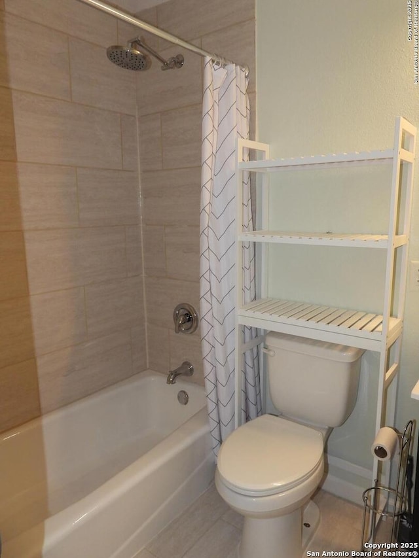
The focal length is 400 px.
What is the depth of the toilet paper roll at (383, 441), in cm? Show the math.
Edge pixels: (385, 426), (385, 461)
Physical span ≈ 11.4 cm
Apparent span = 461 − 426 = 35 px
Depth = focal length × physical span ÷ apparent span = 400 × 11.4 ÷ 35 = 130.3 cm
